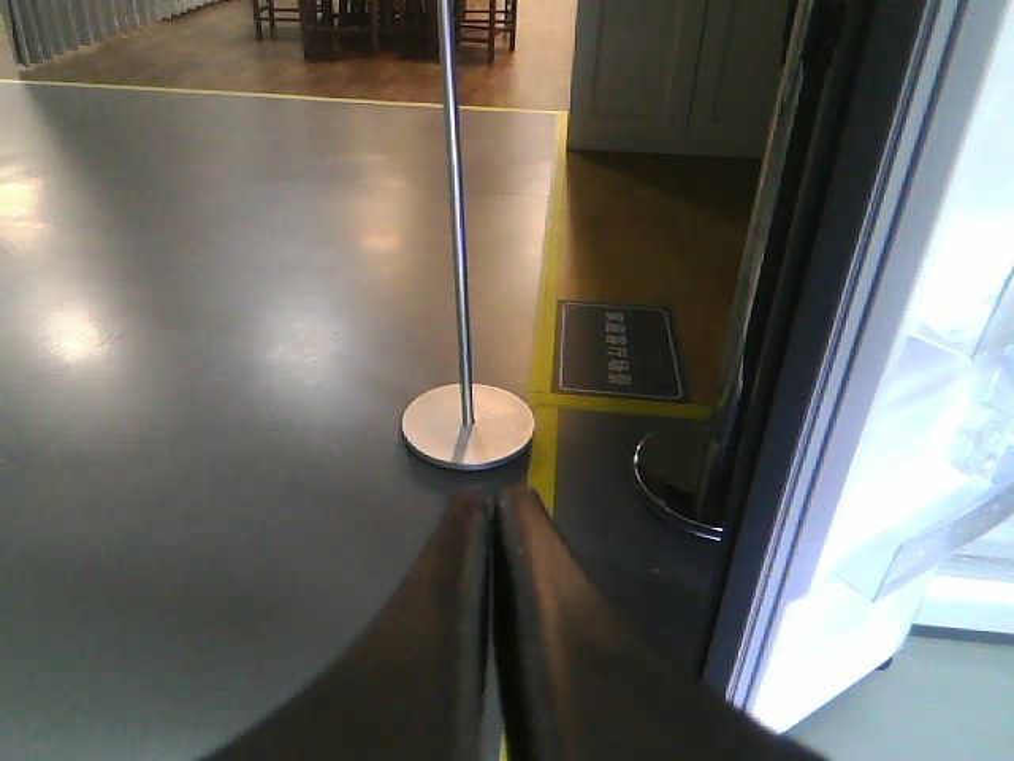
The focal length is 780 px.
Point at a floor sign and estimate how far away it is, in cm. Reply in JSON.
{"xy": [618, 352], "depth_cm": 189.5}
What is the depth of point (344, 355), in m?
1.863
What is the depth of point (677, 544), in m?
1.348
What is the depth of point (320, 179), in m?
2.895
